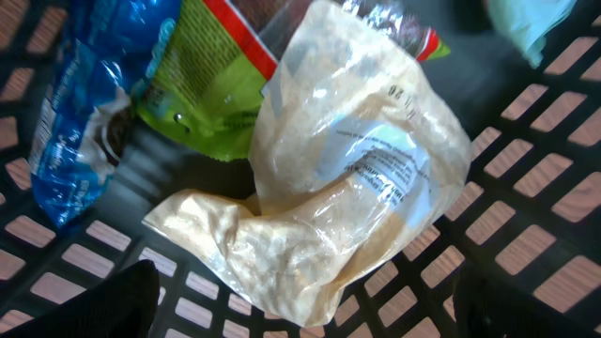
- Looking at this wrist-camera photo, should the end effector go up or down to be pointed right at the blue packet near (x=65, y=131)?
- up
- Tell me how to nudge the arm so it's aiming right at the green packet near (x=203, y=94).
- 0.048 m to the left, 0.040 m up
- Measured only along the gripper's pointing direction, how far away from the fingertips is the green packet near (x=203, y=94)?
- 0.081 m
- Please say if the blue packet near (x=65, y=131) is on the left or right of the tool.
- left
